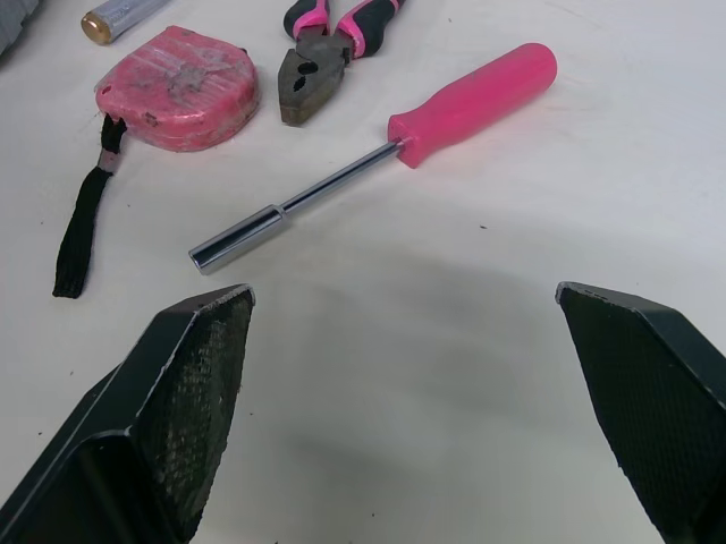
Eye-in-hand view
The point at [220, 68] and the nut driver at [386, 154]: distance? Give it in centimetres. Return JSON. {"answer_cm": 8.2}
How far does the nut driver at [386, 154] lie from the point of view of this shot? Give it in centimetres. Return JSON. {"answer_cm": 17.7}
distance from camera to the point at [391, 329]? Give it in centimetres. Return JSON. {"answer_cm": 14.4}
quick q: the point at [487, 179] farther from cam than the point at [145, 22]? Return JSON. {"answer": false}
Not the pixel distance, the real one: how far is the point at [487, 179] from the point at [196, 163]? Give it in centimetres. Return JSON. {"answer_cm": 12.1}
